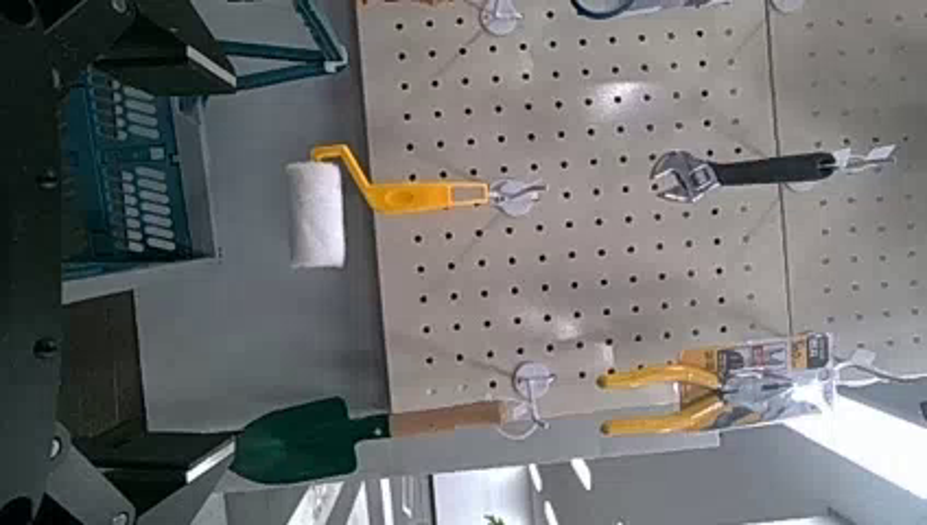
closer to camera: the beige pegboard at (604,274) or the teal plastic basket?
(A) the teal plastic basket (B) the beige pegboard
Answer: A
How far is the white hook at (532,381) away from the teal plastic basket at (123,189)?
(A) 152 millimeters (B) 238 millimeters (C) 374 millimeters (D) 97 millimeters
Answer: C
